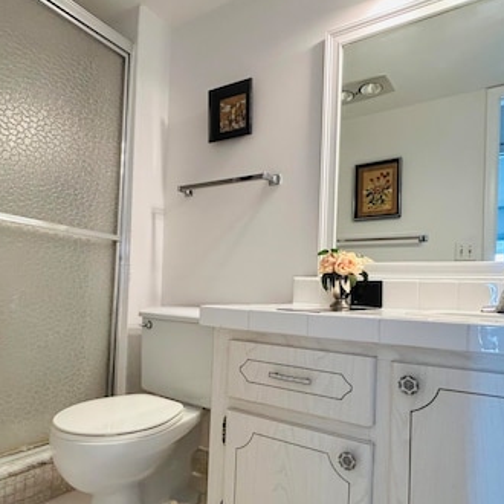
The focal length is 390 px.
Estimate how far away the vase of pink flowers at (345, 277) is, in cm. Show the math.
Edge pixels: (338, 248), (338, 310)
Actual size ≈ 20.0 cm
Apparent size = 310 - 248 = 62 px
Depth = focal length * actual size / apparent size = 390 * 20.0 / 62 = 125.8 cm
